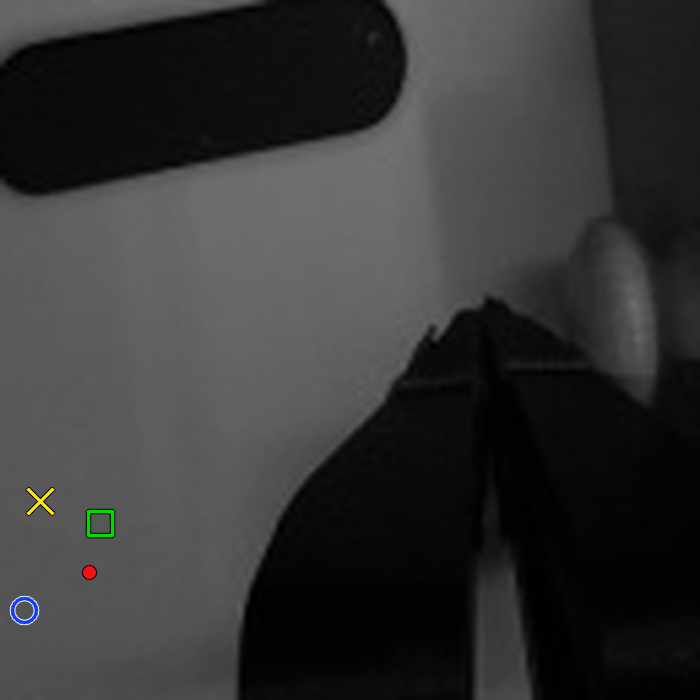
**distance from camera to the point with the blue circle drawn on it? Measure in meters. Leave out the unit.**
0.162

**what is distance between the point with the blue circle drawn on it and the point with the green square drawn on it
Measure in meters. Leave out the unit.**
0.017

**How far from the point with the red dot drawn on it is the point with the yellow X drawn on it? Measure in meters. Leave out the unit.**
0.013

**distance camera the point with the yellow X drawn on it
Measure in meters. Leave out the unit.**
0.162

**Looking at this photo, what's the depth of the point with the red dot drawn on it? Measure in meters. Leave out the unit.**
0.162

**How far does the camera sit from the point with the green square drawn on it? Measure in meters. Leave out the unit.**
0.162

